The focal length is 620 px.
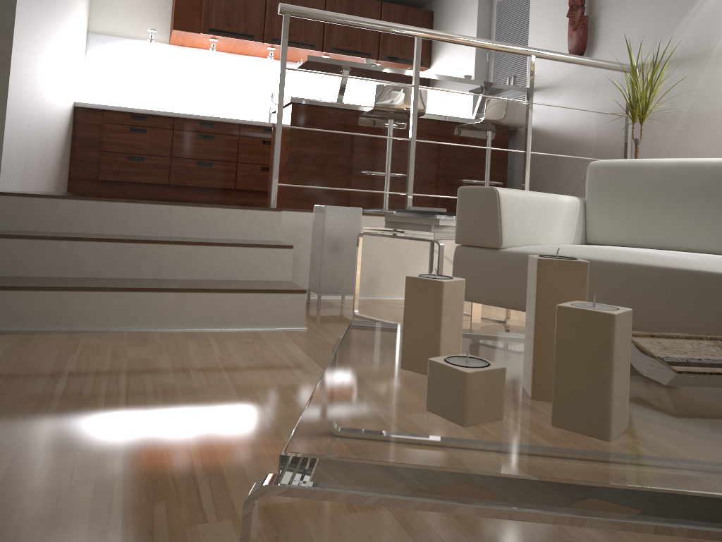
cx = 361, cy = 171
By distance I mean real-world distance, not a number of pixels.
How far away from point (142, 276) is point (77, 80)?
12.5 ft

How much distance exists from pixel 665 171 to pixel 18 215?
2.53 meters

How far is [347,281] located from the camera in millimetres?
2895

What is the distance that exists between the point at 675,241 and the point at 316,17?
2001 mm

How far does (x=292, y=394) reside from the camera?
5.11 feet

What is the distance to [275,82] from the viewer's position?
22.3ft

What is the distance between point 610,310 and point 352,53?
5935 mm

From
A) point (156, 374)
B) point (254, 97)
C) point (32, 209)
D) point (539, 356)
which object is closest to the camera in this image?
point (539, 356)

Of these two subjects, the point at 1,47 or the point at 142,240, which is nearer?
the point at 142,240

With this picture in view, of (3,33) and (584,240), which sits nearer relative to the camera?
(584,240)

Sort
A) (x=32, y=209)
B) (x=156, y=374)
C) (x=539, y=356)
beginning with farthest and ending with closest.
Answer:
(x=32, y=209), (x=156, y=374), (x=539, y=356)

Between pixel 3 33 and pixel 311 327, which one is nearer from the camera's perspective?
pixel 311 327

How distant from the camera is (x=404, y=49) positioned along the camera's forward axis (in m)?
6.66

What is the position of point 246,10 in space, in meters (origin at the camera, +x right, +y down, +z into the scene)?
(-1.13, -1.58, 6.08)

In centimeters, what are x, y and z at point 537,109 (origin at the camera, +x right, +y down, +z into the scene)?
(140, -50, 490)

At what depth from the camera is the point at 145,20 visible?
636 cm

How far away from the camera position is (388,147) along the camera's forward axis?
168 inches

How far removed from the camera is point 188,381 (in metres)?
1.62

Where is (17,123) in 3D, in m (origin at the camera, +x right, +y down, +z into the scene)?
(-1.65, -0.24, 2.97)

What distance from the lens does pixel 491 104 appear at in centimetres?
434

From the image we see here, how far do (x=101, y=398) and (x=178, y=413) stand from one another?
212mm

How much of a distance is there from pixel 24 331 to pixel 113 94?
4590 millimetres

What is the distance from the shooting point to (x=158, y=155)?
5.75m
